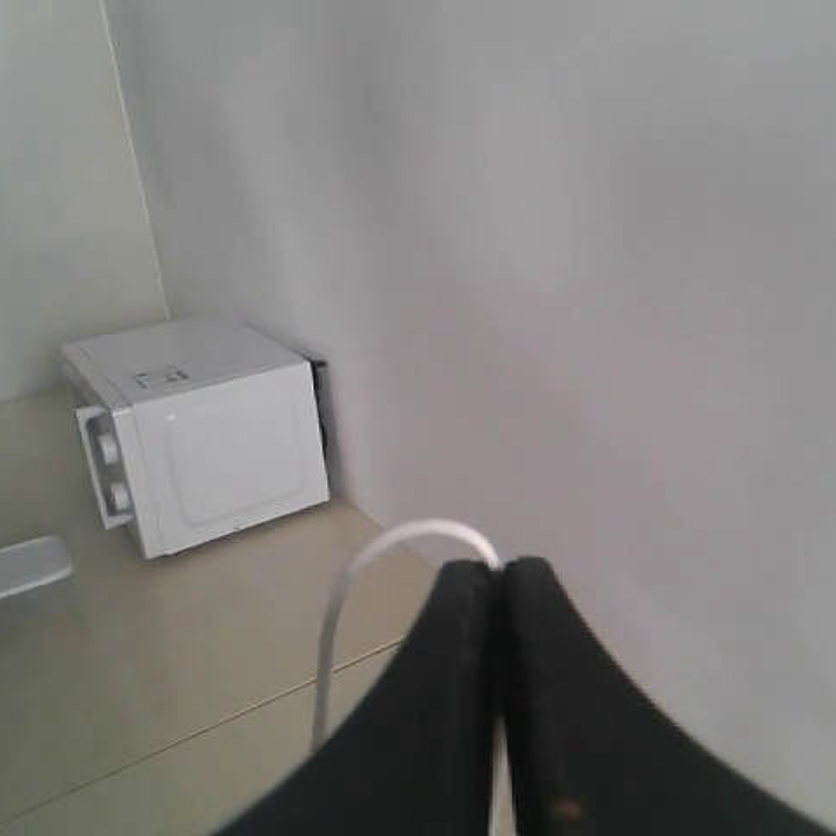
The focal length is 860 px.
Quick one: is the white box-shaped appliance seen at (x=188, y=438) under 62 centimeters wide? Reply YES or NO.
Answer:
YES
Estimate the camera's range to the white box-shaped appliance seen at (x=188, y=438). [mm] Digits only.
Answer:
1264
